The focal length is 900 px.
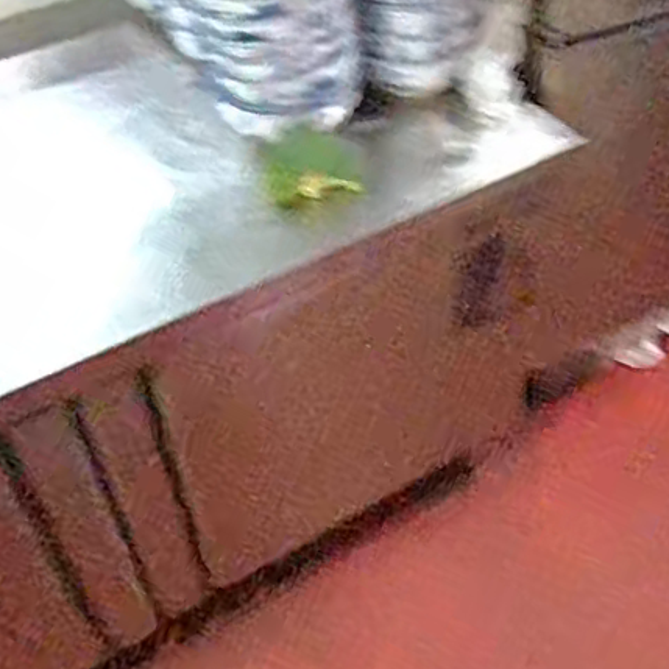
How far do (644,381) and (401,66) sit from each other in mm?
1098

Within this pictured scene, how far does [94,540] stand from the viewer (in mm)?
1145

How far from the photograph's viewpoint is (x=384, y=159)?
49.08 inches

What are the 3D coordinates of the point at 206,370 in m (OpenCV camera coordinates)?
(-0.160, 0.044, 1.134)

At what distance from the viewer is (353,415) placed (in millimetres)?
1285

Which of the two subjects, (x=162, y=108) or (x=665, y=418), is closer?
(x=162, y=108)

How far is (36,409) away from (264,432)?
0.308 metres

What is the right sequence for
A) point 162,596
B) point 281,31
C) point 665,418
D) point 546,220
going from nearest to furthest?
point 281,31 → point 162,596 → point 546,220 → point 665,418

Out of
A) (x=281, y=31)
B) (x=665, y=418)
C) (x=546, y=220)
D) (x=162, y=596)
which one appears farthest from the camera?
(x=665, y=418)

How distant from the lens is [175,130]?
53.56 inches

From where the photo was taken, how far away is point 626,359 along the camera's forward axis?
6.542 ft

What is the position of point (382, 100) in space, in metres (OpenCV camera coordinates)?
(0.066, -0.321, 1.213)

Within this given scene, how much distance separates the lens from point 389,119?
1.234m

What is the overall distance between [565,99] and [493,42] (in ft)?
0.575

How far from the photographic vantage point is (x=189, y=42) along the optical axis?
1.306 metres

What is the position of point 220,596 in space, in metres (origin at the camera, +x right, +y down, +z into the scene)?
(-0.154, 0.355, 1.247)

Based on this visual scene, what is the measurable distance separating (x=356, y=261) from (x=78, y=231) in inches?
19.30

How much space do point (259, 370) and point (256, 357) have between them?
0.81 inches

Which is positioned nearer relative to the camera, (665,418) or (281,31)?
(281,31)

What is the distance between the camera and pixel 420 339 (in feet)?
4.262

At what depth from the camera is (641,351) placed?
1980 millimetres

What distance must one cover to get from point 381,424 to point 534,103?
518mm

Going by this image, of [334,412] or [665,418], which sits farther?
[665,418]
